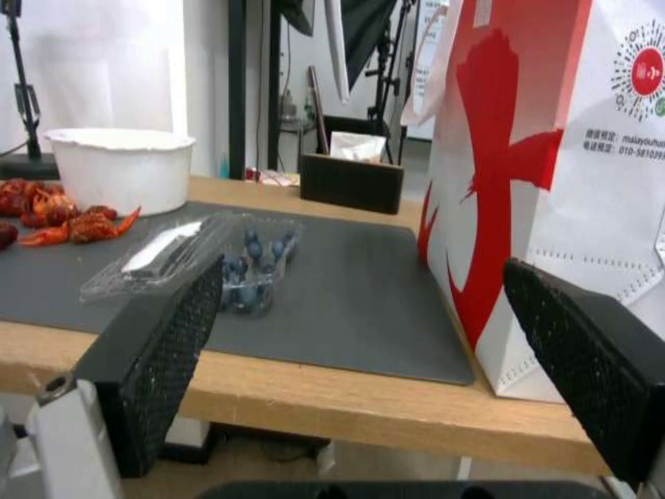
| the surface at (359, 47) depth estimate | 51 in. |
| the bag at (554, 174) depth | 8 in. |
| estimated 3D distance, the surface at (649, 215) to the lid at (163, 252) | 17 in. |
